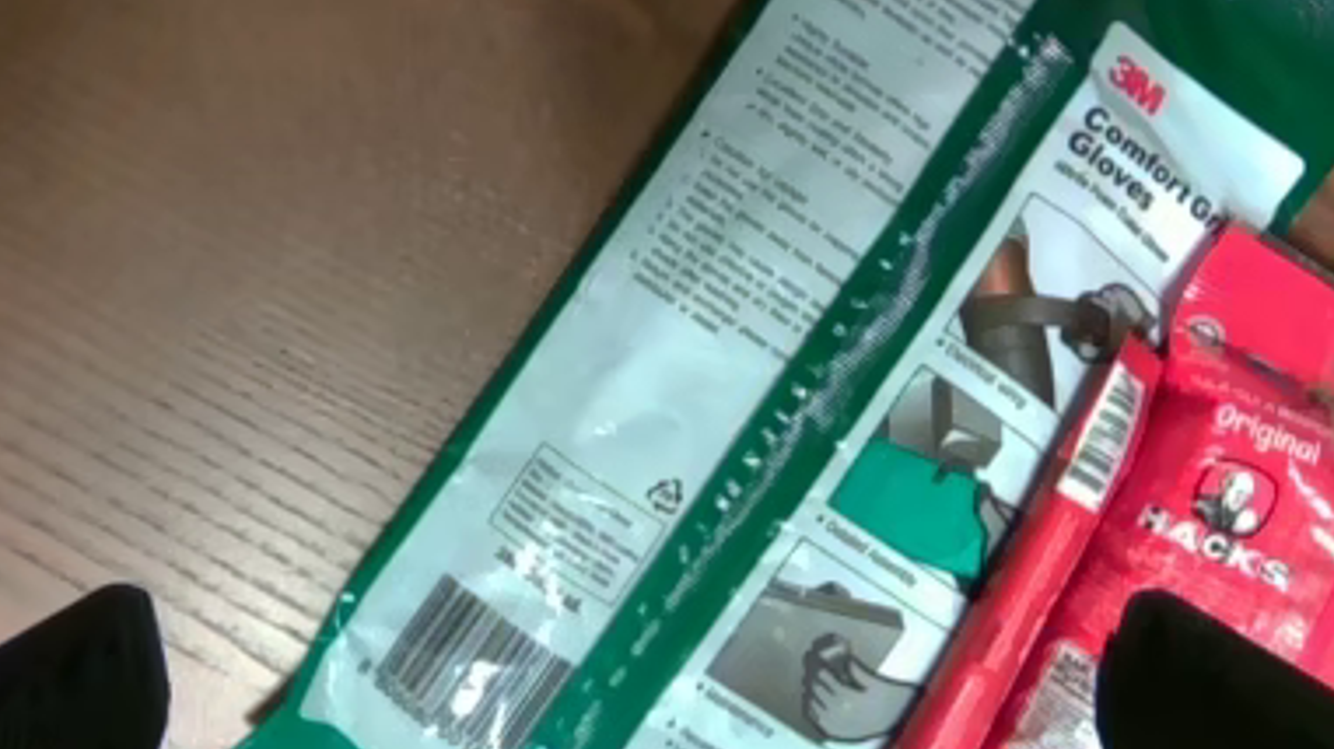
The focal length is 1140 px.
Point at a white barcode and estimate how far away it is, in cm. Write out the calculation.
Location: (470, 673)
Opposite edges: (403, 629), (534, 723)
Apparent size = √((534 - 403)² + (723 - 629)²) = 161 px
Physical size ≈ 3.7 cm
Distance = focal length · physical size / apparent size = 1140 · 3.7 / 161 = 26.2 cm
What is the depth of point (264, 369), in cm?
26.9
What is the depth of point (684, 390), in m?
0.258
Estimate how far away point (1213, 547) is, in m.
0.251
